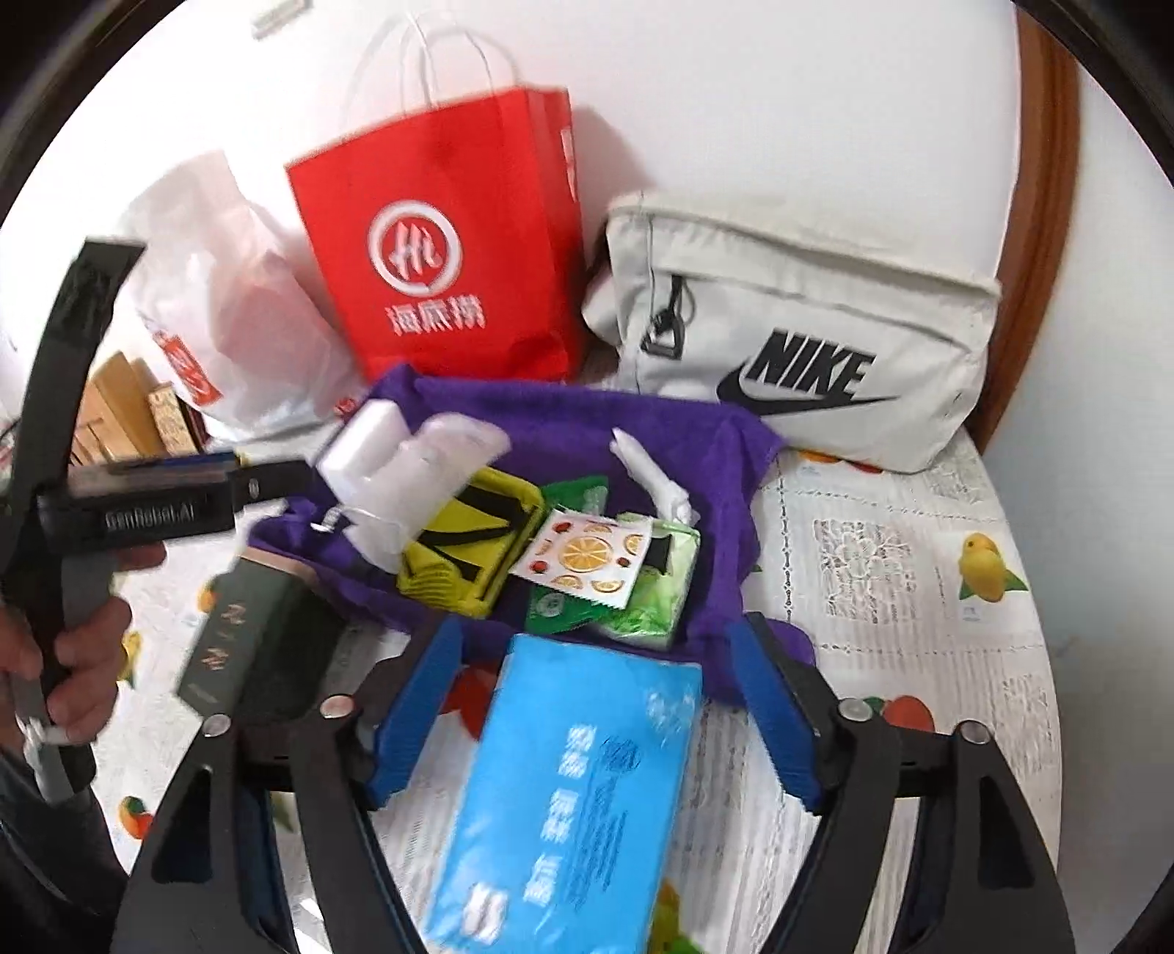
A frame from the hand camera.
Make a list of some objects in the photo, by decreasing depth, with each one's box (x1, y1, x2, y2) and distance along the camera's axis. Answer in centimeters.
- purple fabric basket: [250, 365, 814, 704]; 30.6 cm
- red paper bag: [288, 87, 586, 380]; 30.0 cm
- white plastic tube: [610, 429, 699, 527]; 27.6 cm
- white Nike bag: [584, 193, 999, 472]; 27.2 cm
- yellow package: [397, 467, 544, 619]; 26.8 cm
- green plastic packet: [525, 476, 611, 636]; 24.7 cm
- green plastic packet: [594, 520, 701, 650]; 23.4 cm
- dark green box: [177, 547, 346, 723]; 19.3 cm
- blue box: [427, 635, 701, 954]; 13.8 cm

